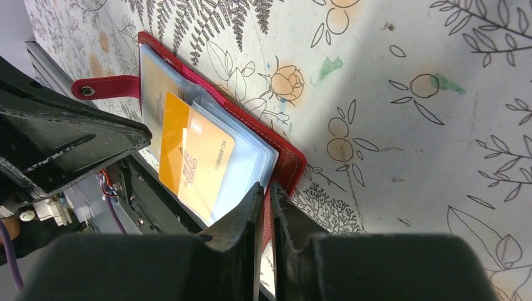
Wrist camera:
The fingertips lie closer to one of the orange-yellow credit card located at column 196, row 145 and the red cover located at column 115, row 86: the orange-yellow credit card.
